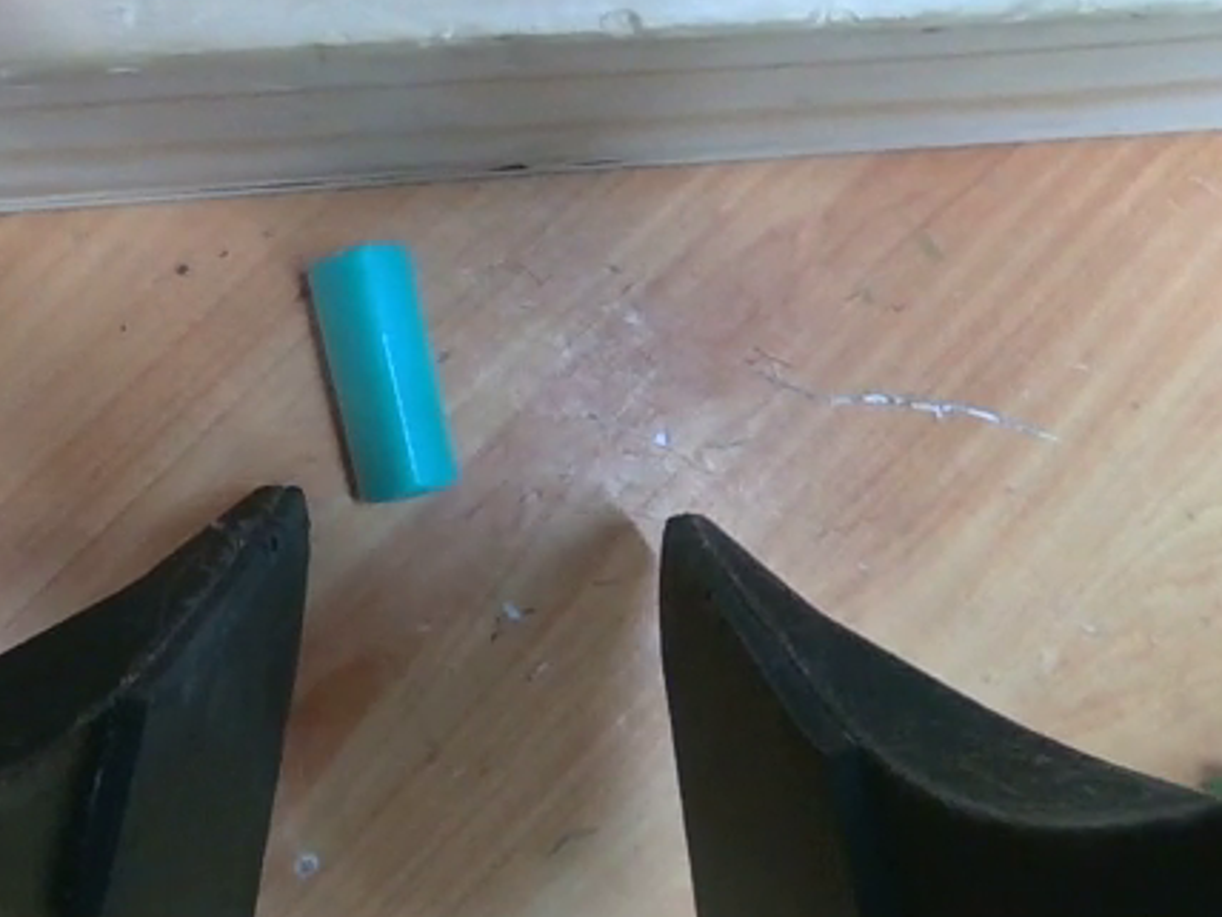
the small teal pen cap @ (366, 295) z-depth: 6 inches
